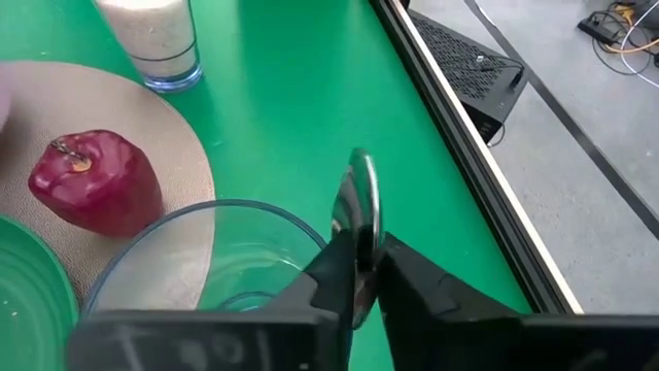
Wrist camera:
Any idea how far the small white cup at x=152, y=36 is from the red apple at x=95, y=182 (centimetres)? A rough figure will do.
The small white cup at x=152, y=36 and the red apple at x=95, y=182 are 15 centimeters apart.
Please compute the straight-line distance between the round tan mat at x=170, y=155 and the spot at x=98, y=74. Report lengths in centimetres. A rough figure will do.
Straight-line distance, the round tan mat at x=170, y=155 to the spot at x=98, y=74: 14 centimeters.
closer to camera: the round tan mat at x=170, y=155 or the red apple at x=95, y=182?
From the camera's viewpoint, the closer of the round tan mat at x=170, y=155 and the red apple at x=95, y=182 is the red apple.
